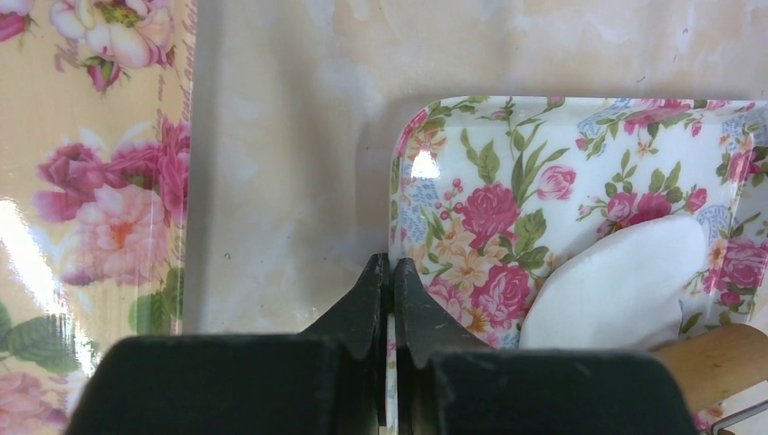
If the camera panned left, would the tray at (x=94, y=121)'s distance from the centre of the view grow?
No.

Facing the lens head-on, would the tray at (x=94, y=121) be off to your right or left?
Right.

